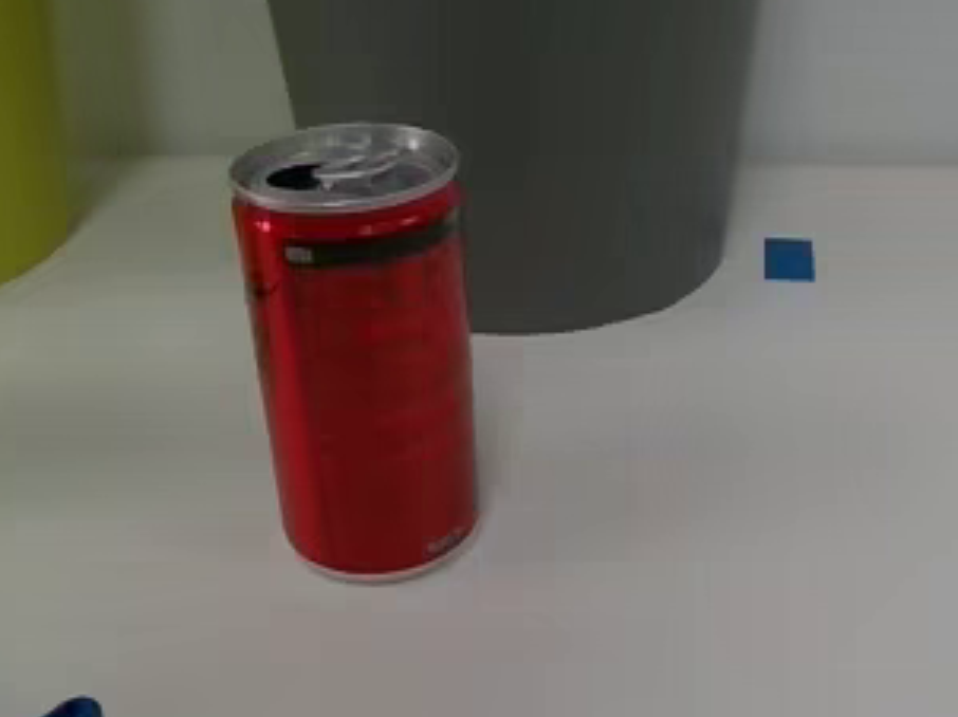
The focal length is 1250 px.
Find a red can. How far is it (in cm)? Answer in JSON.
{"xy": [353, 271], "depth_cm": 27.4}
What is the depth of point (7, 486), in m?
0.357
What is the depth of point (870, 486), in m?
0.349
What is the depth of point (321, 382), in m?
0.287
